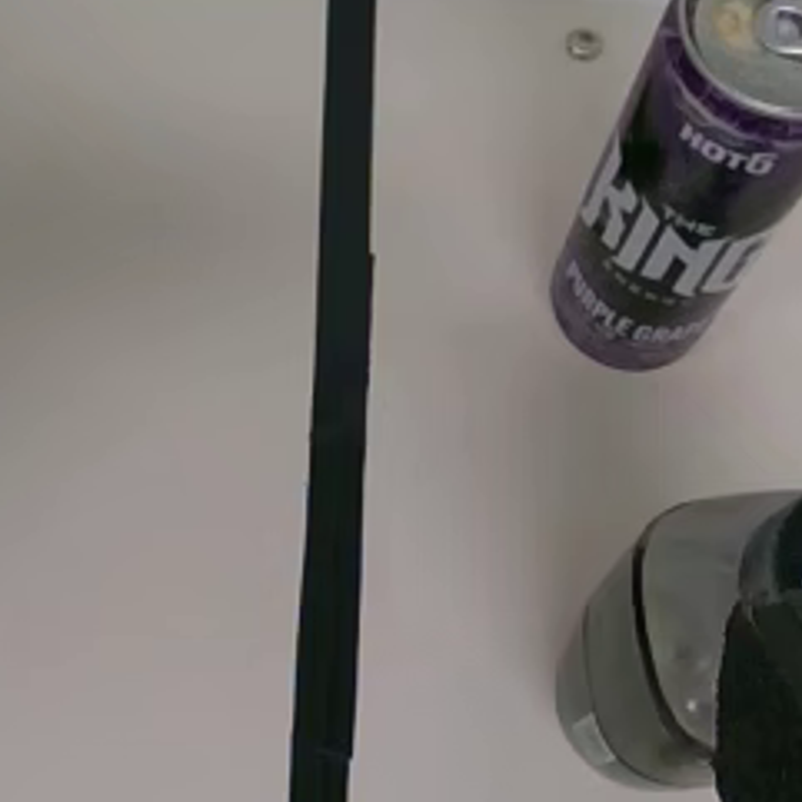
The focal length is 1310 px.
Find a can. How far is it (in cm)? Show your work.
Position in the image: (770, 51)
Edge pixels: (630, 92), (788, 209)
Apparent size = √((788 − 630)² + (209 − 92)²) = 197 px
True size ≈ 5.2 cm
Depth = focal length × true size / apparent size = 1310 × 5.2 / 197 = 34.6 cm
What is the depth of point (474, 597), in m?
0.434
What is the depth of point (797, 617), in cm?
10.9
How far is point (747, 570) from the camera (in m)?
0.280
